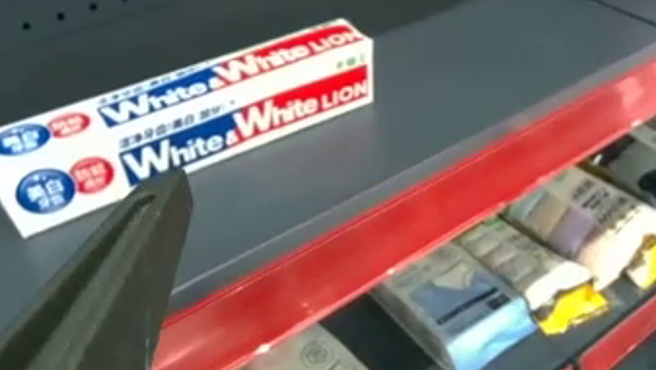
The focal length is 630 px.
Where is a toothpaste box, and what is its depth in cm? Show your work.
Location: (63, 162)
Edges: (163, 74), (194, 171)
Apparent size = sqrt((194 - 163)^2 + (171 - 74)^2) = 102 px
Actual size: about 5.0 cm
Distance from the camera = focal length * actual size / apparent size = 630 * 5.0 / 102 = 30.9 cm
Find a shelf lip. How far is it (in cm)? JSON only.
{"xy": [273, 302], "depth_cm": 28.9}
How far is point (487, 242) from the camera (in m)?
0.80
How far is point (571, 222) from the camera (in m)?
0.79
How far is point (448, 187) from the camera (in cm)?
33.3
